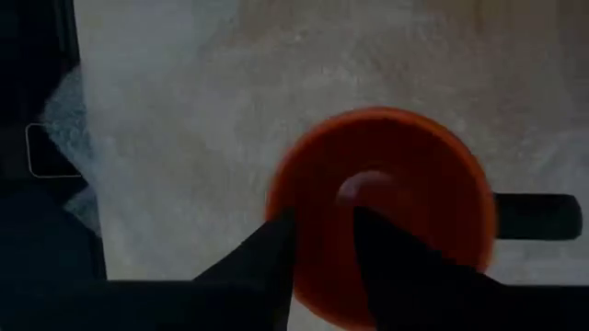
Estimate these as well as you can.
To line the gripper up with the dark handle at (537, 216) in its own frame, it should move 0.153 m right and 0.046 m down.
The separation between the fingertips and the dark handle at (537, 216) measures 0.179 m.
